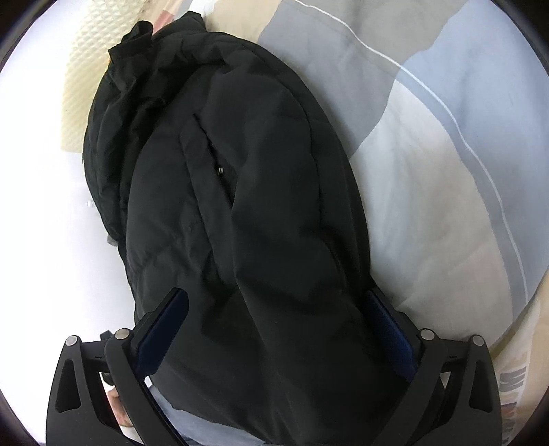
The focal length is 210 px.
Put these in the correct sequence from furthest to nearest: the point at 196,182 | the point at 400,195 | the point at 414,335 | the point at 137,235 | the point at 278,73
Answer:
1. the point at 137,235
2. the point at 196,182
3. the point at 278,73
4. the point at 400,195
5. the point at 414,335

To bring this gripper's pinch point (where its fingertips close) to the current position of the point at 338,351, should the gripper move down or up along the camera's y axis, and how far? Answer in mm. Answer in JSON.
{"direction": "down", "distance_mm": 19}

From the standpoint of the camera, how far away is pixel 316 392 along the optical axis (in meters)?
0.070

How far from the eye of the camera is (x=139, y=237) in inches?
7.00

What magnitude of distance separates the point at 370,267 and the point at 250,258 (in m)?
0.065

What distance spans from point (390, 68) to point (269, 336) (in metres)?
0.156

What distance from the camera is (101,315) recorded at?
1.005 m

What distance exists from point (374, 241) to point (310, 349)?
6.3cm

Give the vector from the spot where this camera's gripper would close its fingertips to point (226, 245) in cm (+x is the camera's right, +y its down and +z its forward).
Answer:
(-3.2, -2.5, 0.9)

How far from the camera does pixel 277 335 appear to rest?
0.088 meters

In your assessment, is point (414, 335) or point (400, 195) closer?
point (414, 335)

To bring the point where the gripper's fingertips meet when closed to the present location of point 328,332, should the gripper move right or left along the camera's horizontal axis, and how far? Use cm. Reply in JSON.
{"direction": "right", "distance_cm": 2.4}

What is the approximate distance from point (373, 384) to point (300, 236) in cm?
8.0

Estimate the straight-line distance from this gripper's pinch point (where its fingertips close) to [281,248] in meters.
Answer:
0.040

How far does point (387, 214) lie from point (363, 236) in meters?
0.018

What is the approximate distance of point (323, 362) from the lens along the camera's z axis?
0.256ft

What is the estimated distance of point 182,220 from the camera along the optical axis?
0.160 meters

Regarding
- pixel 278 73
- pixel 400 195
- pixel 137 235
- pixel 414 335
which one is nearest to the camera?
pixel 414 335

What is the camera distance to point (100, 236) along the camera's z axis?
1.215 m

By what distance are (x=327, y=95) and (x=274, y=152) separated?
5.4 cm

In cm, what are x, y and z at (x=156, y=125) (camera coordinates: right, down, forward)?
(-14.6, -12.9, 21.1)

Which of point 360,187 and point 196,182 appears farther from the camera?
point 196,182

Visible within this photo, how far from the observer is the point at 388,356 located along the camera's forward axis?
0.240ft

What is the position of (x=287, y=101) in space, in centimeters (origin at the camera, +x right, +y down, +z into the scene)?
(0.8, -7.4, 10.7)

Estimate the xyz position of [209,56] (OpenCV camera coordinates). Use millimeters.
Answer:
(-63, -171, 149)

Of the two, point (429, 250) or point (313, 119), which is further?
point (313, 119)

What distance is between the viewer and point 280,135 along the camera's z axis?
10.6cm
